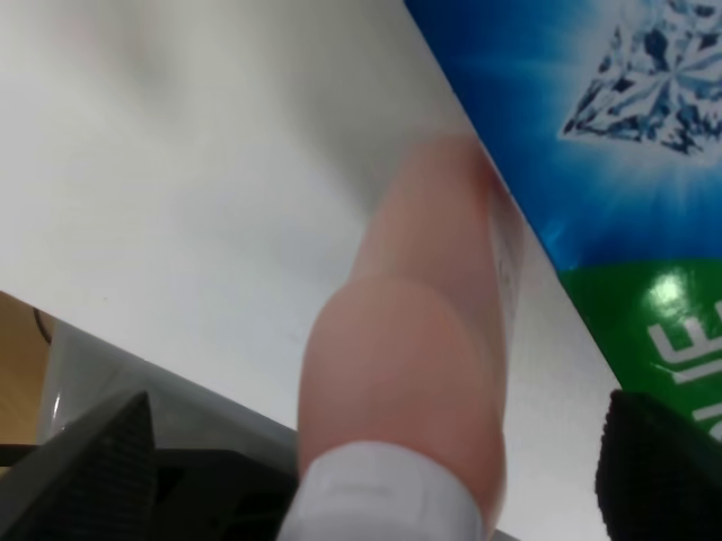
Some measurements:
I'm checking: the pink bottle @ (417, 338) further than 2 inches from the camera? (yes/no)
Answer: Yes
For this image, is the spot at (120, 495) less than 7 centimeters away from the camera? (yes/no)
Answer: No
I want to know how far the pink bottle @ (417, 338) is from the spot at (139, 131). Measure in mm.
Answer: Approximately 119 millimeters.
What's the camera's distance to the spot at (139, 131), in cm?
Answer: Roughly 19 centimeters from the viewpoint.
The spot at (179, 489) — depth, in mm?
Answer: Approximately 373 millimeters.
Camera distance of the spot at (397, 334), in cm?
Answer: About 10 centimeters from the camera.
